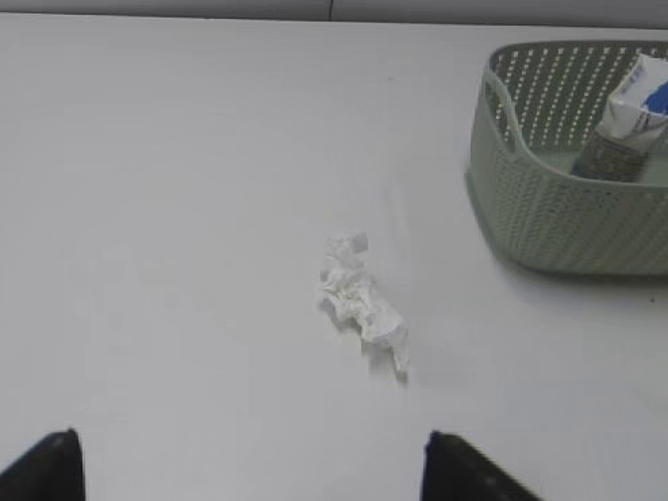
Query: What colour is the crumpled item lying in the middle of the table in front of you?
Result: White
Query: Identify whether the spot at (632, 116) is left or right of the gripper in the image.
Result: right
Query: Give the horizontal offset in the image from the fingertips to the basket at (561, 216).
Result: right by 18.9 cm
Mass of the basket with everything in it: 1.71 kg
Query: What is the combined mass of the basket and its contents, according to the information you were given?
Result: 1.71 kg
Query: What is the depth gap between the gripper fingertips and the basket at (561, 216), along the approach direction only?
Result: 29.4 cm
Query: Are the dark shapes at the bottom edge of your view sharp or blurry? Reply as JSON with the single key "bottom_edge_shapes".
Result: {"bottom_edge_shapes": "blurry"}
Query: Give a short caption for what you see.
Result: Crumpled tissue beside a perforated basket
